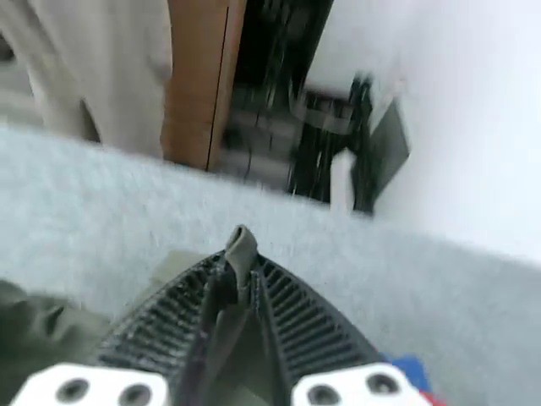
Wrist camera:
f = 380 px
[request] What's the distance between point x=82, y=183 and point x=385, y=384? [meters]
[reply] 0.457
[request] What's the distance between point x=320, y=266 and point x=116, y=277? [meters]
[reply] 0.225
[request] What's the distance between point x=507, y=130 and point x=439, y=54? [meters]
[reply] 0.380
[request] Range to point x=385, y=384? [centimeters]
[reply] 7.8
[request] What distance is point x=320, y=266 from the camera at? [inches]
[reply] 17.7
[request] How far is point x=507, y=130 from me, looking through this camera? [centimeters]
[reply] 71.6
